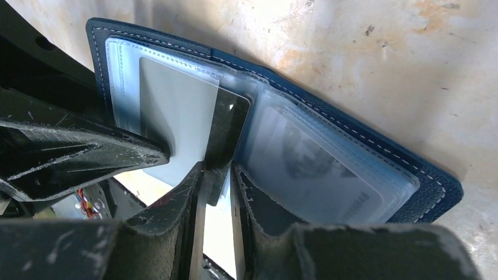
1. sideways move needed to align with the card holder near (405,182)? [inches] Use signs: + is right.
2.5
